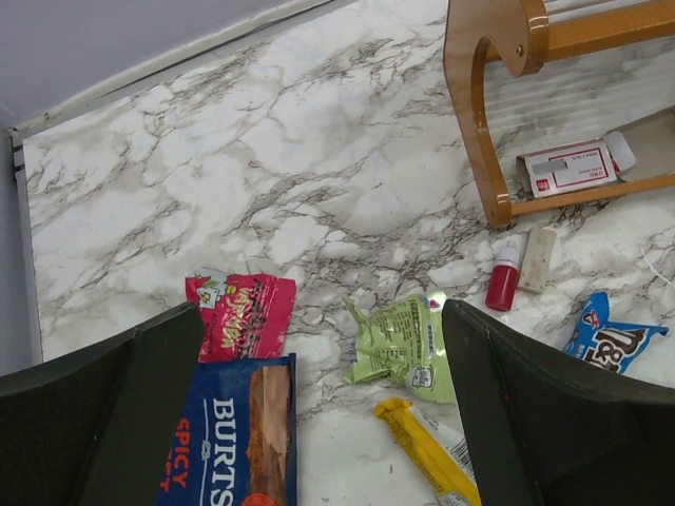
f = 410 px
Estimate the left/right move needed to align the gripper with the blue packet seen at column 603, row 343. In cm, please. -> Right 19.0cm.
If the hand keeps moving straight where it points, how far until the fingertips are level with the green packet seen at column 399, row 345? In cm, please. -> 7.0cm.
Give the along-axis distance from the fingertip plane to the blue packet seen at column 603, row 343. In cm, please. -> 5.4cm.
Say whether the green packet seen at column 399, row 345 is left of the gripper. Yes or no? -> No.
